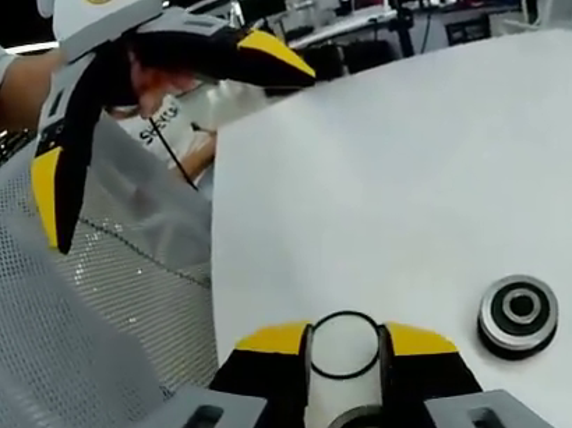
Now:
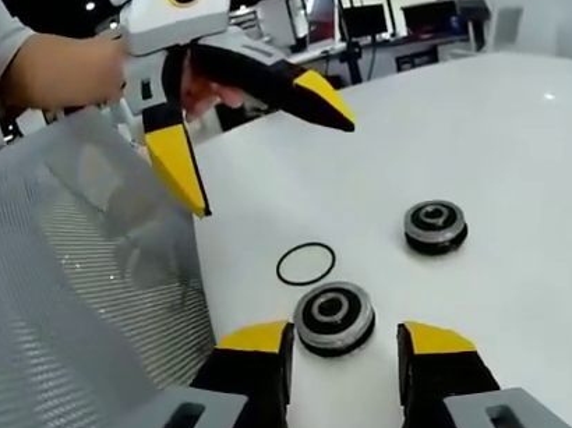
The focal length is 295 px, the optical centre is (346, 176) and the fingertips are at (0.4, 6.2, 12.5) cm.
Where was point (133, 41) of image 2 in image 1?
[65, 48]
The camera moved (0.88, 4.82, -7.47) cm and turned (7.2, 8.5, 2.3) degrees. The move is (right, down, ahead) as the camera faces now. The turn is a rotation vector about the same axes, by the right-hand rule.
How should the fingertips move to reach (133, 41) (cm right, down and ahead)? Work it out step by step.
Same point in image 1: (65, 48)
Lens distortion: too large to triangulate
Depth by eye ≈ 13.9 cm
Right of the camera ≈ -13.8 cm
Down from the camera ≈ -8.8 cm
From the fingertips = (right, down, depth) − fingertips = (-13.8, -8.8, 13.9) − (0.4, 6.2, 12.5) = (-14.2, -15.0, 1.4) cm
Would the fingertips close on that exact spot? no
